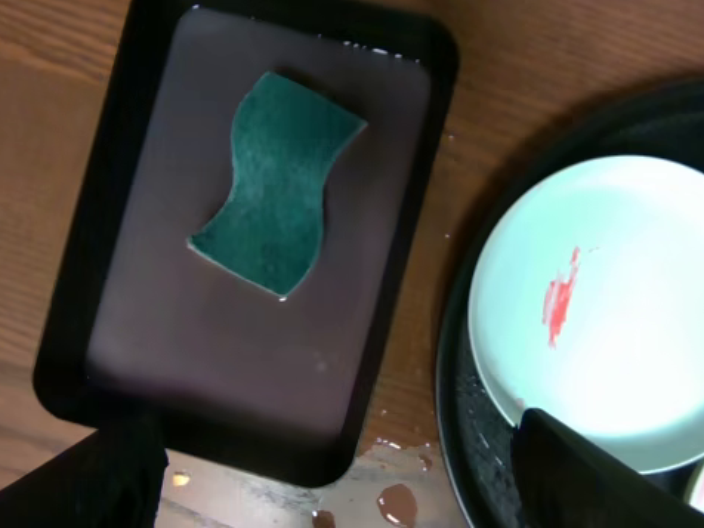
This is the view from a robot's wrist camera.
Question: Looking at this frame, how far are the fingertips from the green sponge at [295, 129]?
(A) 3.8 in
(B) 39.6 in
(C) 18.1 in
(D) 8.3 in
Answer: D

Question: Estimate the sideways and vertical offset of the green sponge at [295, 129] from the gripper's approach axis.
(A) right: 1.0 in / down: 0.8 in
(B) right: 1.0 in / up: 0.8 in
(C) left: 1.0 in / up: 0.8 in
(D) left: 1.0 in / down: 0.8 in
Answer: C

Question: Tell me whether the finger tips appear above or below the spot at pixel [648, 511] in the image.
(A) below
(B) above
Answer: B

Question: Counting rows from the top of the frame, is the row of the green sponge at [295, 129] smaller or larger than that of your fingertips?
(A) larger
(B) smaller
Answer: B

